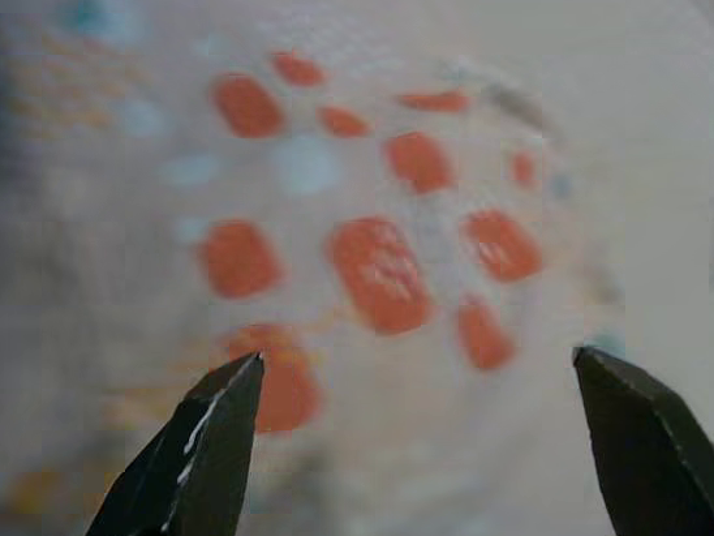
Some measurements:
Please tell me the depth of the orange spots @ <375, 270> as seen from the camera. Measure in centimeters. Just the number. 19.1
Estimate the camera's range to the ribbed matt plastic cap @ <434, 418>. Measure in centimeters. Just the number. not visible
